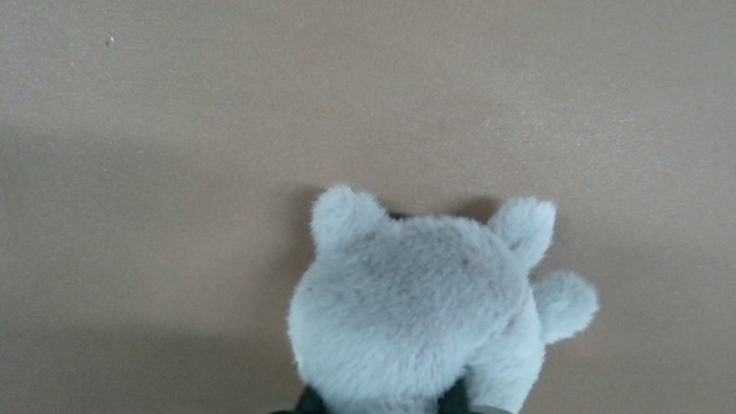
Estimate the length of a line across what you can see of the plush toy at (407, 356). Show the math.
True size ≈ 6.9 cm
Opposite edges: (293, 349), (540, 366)
Size in the image = √((540 − 293)² + (366 − 349)²) = 248 px
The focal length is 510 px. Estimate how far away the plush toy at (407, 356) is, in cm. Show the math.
Distance = focal length × true size / size in the image = 510 × 6.9 / 248 = 14.2 cm
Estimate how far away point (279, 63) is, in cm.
17.3
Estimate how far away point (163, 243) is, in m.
0.171
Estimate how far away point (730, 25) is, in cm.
21.1
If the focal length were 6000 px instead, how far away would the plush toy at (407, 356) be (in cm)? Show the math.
Distance = focal length × true size / size in the image = 6000 × 6.9 / 248 = 166.9 cm
